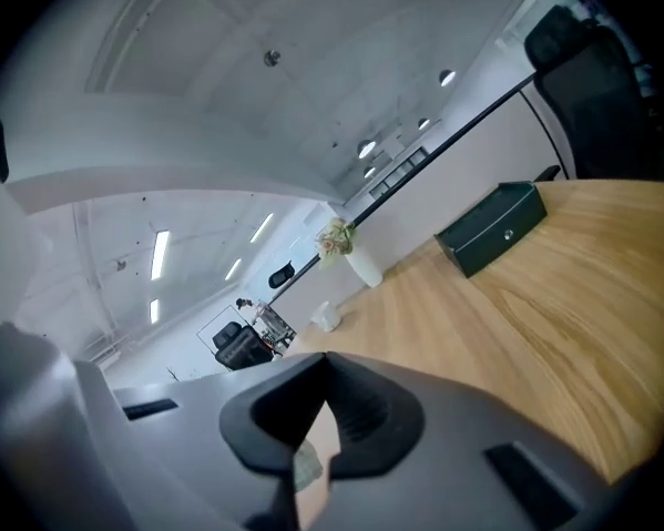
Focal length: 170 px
Of point (x=328, y=206) and point (x=398, y=336), the one with the larger depth is point (x=328, y=206).
In camera coordinates, point (x=398, y=278) has a depth of 22.3 inches.
The camera depth at point (x=361, y=349) is 15.3 inches.
The range from the camera to point (x=268, y=165) is 85.4 inches.
